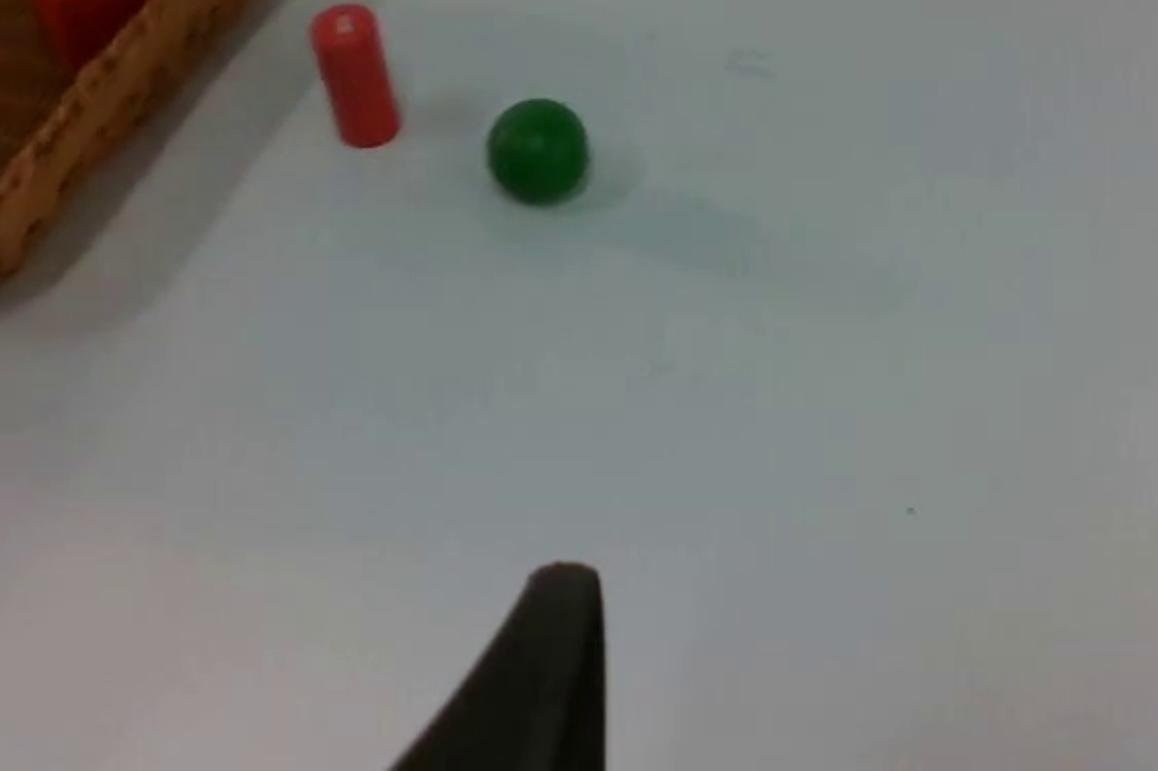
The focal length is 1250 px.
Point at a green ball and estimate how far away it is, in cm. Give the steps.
Pixel: (537, 144)
Edge pixels: (537, 99), (537, 202)
Apparent size = 202 - 99 = 103 px
Physical size ≈ 4.4 cm
Distance = focal length × physical size / apparent size = 1250 × 4.4 / 103 = 53.4 cm
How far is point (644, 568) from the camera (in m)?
0.440
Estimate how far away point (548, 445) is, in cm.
47.5
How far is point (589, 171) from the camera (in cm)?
57.3
